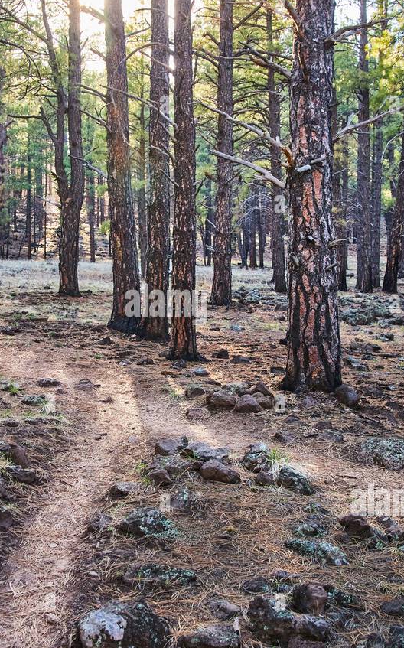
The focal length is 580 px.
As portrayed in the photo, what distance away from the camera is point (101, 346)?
34.1 feet

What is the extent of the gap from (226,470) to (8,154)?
36974 mm

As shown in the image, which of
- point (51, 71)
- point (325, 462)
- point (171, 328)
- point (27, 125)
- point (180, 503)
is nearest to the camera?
point (180, 503)

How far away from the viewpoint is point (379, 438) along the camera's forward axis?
19.6 feet

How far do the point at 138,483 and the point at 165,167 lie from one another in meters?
8.33

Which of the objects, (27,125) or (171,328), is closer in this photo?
(171,328)

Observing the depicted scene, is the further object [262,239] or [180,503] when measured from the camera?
[262,239]

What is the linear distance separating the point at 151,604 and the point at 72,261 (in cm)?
1495

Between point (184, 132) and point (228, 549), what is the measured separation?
21.8ft

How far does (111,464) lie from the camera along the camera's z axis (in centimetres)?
527

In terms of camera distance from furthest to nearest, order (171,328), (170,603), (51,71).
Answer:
(51,71), (171,328), (170,603)

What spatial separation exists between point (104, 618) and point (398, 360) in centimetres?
833

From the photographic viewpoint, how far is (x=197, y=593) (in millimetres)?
3377

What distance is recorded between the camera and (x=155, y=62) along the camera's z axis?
421 inches

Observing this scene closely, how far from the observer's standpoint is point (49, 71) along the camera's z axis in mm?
13499

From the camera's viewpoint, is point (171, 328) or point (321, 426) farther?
point (171, 328)

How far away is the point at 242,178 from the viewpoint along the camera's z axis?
20.6m

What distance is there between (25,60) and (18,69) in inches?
77.7

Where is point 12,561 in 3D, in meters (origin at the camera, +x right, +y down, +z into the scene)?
(-1.23, 1.54, 3.65)

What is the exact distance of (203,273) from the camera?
34.2m

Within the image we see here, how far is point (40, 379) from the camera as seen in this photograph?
791cm

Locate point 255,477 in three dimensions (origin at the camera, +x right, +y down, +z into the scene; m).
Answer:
(0.45, 1.33, 5.00)

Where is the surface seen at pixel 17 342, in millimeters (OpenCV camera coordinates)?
(-3329, 332, 10266)
